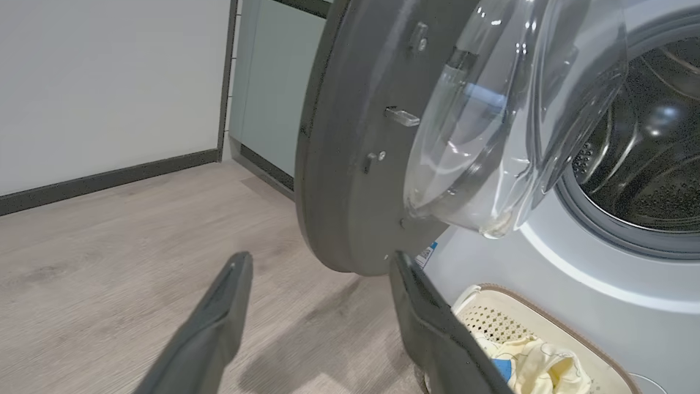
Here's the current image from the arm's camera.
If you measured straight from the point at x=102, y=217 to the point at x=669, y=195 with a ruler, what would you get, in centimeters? 107.6 centimeters.
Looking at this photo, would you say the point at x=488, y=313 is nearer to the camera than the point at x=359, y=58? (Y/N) N.
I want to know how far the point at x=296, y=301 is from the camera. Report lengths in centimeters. 72.4 centimeters.
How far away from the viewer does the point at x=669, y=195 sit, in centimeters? 53.2 centimeters.
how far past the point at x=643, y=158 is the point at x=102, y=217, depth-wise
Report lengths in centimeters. 24.9 centimeters.
